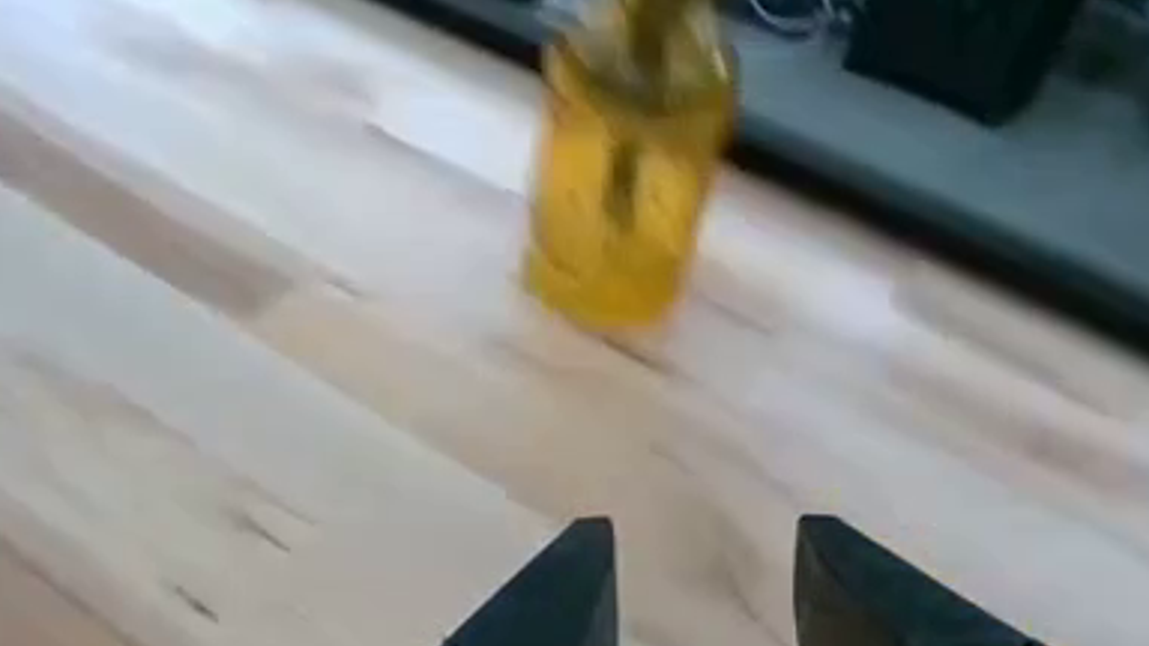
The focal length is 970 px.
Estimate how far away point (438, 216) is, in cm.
39.0
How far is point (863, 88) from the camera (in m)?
2.510
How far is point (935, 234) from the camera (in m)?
0.430
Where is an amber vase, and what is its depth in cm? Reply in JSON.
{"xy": [638, 67], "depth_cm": 29.7}
